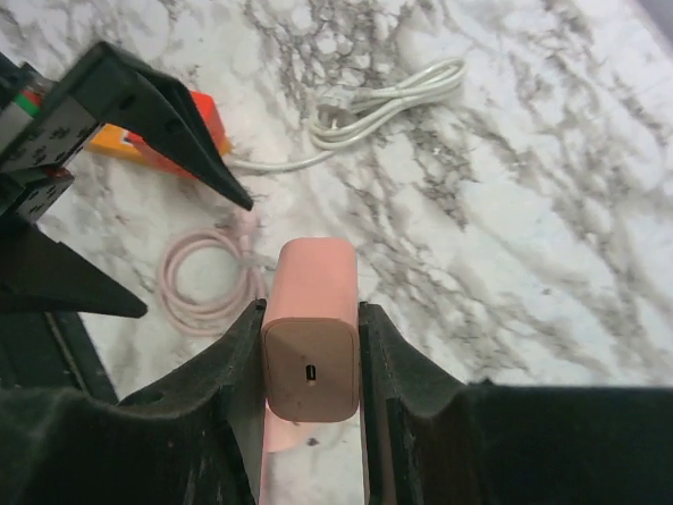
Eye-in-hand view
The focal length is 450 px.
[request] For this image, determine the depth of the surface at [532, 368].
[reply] 43.6 centimeters
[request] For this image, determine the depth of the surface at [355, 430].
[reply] 42.1 centimeters
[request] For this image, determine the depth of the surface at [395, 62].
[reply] 49.6 centimeters
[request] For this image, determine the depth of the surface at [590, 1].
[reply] 52.0 centimeters
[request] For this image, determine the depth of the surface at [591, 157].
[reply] 48.1 centimeters
